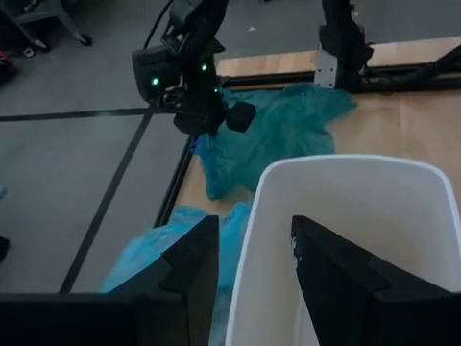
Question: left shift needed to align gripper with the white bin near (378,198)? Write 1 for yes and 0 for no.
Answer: 0

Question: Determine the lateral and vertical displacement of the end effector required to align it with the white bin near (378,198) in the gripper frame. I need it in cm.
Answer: It's 15.4 centimetres to the right and 8.6 centimetres down in the gripper's frame.

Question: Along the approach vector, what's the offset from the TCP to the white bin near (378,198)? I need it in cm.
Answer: That'd be 21.9 centimetres.

